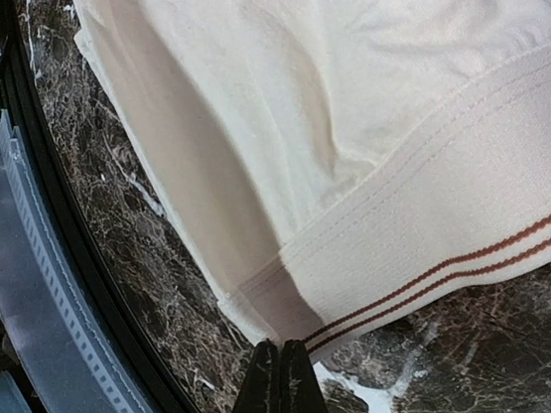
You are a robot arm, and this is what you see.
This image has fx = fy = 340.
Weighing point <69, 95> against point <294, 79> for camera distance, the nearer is point <294, 79>.
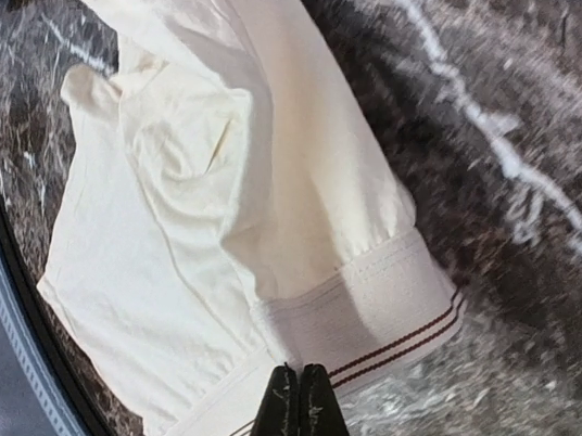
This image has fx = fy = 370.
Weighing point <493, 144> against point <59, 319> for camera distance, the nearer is point <493, 144>.
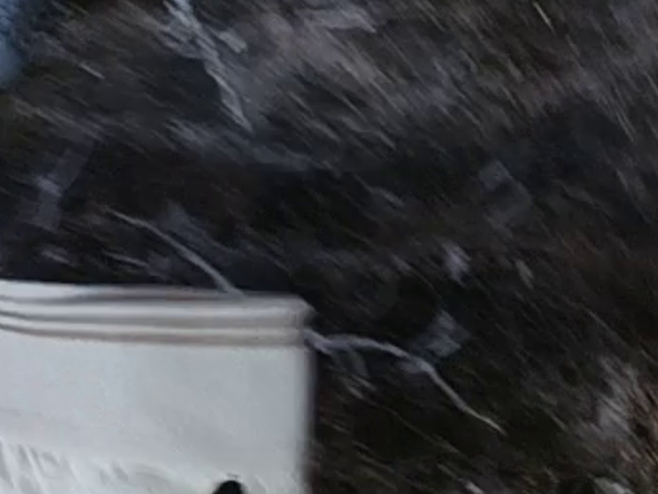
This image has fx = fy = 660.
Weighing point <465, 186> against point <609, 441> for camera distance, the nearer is point <609, 441>.
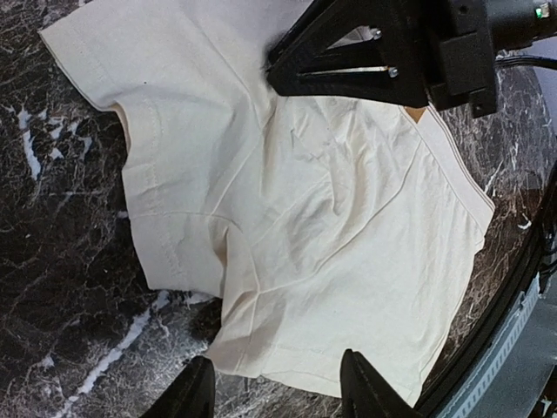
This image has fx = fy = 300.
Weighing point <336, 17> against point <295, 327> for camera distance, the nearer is point <336, 17>.
